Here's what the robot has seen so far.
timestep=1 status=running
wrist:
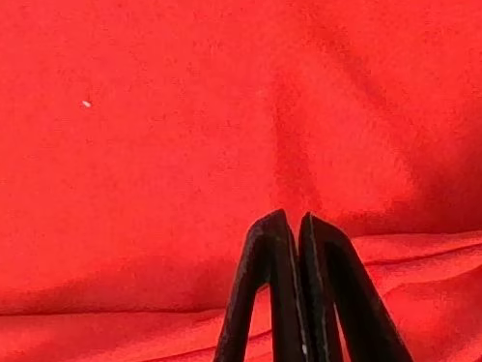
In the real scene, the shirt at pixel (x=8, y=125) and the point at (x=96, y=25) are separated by 1.8 inches, point to point.
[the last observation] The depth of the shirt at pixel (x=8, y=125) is 8.3 inches.
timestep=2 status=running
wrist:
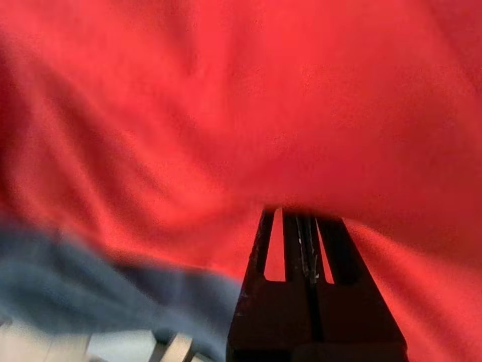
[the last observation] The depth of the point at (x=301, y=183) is 4.7 inches.
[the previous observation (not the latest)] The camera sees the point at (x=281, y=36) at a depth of 7.6 inches.
